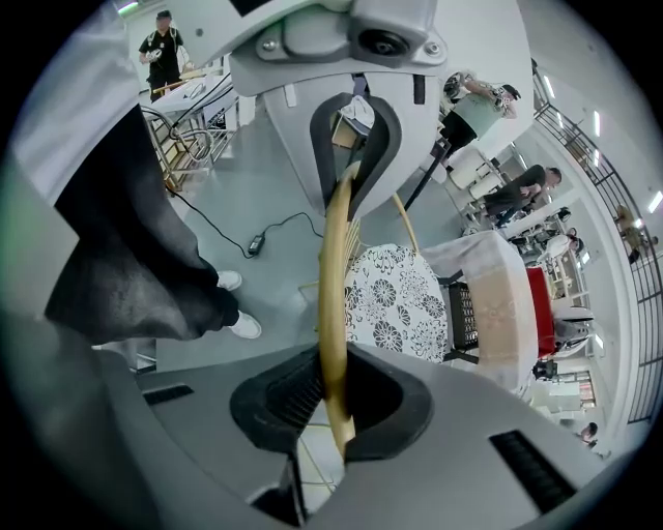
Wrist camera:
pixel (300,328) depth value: 730 millimetres
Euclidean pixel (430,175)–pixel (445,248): 632 millimetres
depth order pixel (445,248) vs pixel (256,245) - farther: pixel (256,245)
